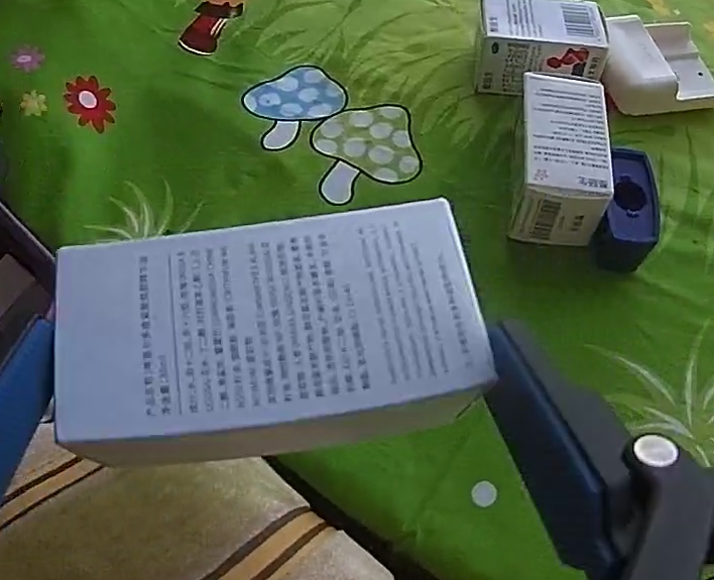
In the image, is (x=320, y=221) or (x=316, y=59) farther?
(x=316, y=59)

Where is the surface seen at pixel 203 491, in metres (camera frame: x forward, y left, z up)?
(0.194, 0.048, -0.069)

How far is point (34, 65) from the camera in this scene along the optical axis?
29.9 cm

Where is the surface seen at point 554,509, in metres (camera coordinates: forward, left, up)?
(0.089, -0.031, -0.035)

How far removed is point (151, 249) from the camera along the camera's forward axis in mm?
117

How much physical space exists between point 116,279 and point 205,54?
266 mm

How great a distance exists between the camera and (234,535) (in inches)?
7.23

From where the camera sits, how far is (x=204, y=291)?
0.114 meters

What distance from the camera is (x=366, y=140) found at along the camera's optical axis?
1.003 ft

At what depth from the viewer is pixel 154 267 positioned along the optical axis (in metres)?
0.115

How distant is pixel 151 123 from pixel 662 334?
0.276 meters

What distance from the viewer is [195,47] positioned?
0.340 metres

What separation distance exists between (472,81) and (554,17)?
58 millimetres

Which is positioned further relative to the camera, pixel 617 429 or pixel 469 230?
pixel 469 230

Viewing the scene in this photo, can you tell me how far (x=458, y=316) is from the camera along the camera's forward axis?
0.383 ft

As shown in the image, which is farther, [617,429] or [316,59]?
[316,59]

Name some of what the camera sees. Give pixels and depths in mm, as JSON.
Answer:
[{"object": "small dark blue cup-like holder", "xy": [630, 210], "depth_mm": 254}, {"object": "pale grey box", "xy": [267, 336], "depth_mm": 112}]
